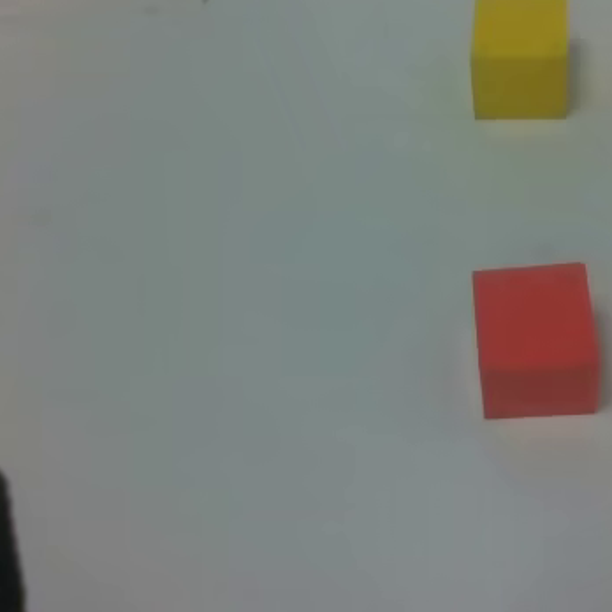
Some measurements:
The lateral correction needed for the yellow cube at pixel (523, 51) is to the right.
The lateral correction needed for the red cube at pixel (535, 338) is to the right.
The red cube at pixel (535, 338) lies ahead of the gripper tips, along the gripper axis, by 8.8 inches.
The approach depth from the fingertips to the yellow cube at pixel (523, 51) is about 13.4 inches.
